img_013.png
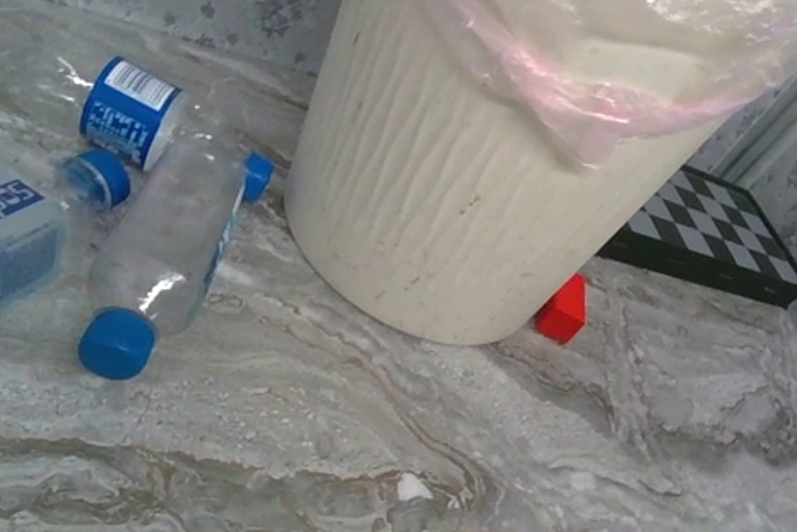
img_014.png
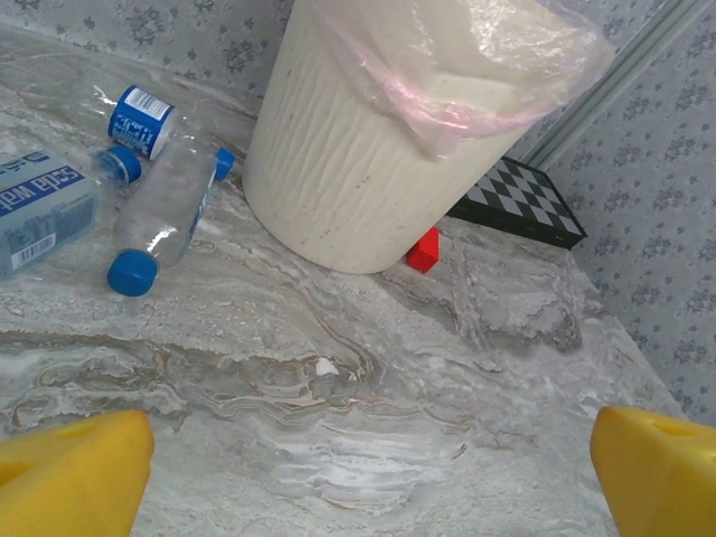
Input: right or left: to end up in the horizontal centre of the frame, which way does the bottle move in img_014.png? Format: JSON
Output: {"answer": "right"}
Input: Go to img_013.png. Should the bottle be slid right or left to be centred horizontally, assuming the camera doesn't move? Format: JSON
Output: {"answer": "right"}
